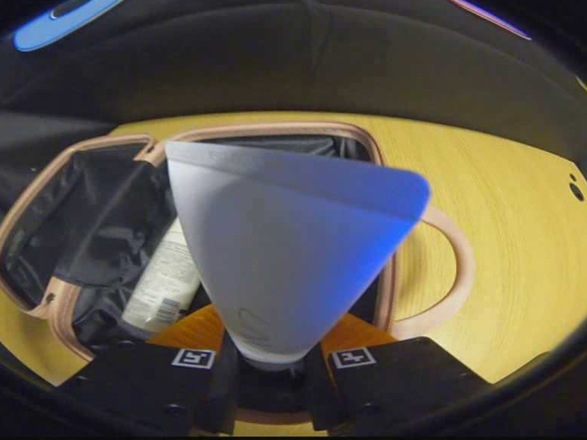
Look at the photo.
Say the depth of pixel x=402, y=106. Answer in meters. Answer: Depth: 0.288 m.
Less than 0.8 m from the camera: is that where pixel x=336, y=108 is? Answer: yes
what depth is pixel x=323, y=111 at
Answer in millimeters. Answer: Pixel x=323, y=111 sits about 350 mm away.
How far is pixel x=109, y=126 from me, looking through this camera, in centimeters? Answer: Roughly 30.9 cm.
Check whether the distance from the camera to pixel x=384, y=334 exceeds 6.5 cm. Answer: yes
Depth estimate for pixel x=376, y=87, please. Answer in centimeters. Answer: Estimated at 26.1 cm.
